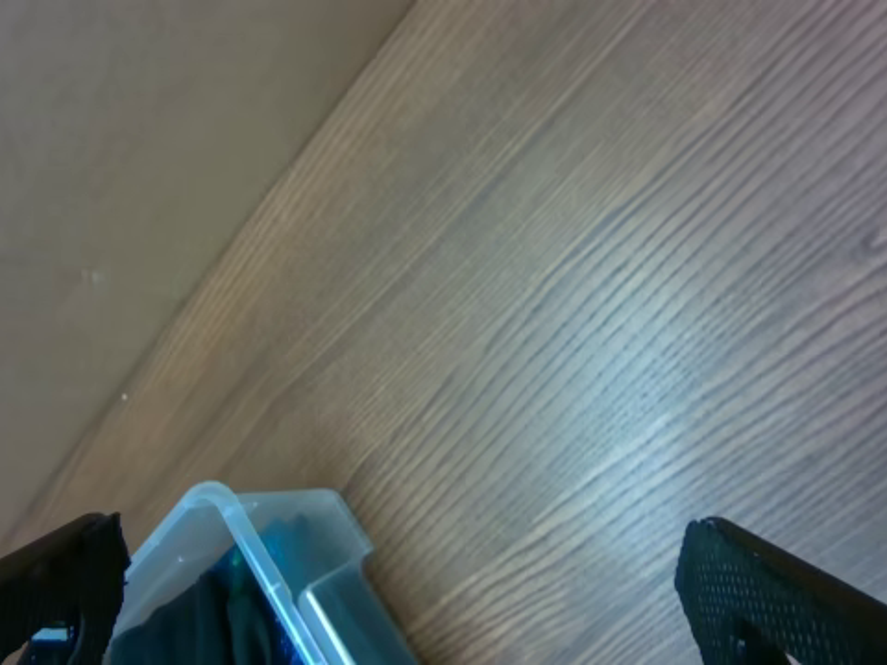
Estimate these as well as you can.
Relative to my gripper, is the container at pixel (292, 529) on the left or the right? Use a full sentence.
In the photo, the container is found to the left of the gripper.
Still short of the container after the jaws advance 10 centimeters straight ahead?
yep
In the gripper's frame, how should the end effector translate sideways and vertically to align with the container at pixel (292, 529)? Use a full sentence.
In the gripper's frame, pointing the fingers straight at the container at pixel (292, 529) calls for a shift of 8.0 centimeters to the left and 24.1 centimeters down.
